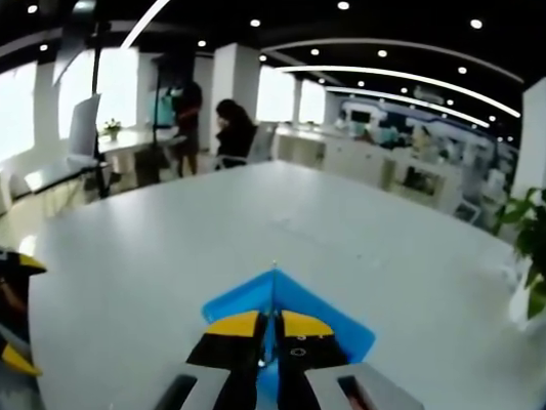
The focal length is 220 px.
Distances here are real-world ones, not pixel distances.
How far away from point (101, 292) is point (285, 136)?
10.798 ft

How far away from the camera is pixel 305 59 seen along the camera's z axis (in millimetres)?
4076

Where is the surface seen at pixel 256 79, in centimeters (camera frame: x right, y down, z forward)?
(-29.3, -233.2, 355.7)

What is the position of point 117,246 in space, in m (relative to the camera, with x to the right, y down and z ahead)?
(-0.325, 0.087, 0.365)

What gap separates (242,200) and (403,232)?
0.477 metres

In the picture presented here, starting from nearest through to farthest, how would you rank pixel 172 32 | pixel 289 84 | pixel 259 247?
pixel 259 247, pixel 172 32, pixel 289 84

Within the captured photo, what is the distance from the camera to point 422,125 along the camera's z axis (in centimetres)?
389.8

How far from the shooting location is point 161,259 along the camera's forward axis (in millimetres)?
355

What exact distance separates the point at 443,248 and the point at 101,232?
2.883ft

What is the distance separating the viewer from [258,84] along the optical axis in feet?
11.987

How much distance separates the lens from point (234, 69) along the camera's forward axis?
3110 mm

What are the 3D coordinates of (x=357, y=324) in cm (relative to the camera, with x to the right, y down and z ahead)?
(9.7, 13.6, 20.9)

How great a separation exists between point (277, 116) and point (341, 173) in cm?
312.1

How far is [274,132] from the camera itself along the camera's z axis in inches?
74.31

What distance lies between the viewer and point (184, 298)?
0.284m

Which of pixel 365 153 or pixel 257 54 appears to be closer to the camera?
pixel 365 153

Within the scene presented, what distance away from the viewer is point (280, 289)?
288 mm

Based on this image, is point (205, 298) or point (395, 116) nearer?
point (205, 298)

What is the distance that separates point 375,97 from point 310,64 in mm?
1756

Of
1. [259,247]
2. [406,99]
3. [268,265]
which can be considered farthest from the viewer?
[406,99]

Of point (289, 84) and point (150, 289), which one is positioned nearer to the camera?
point (150, 289)

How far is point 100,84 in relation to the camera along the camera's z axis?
255.9 cm

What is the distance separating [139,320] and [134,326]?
0.013m
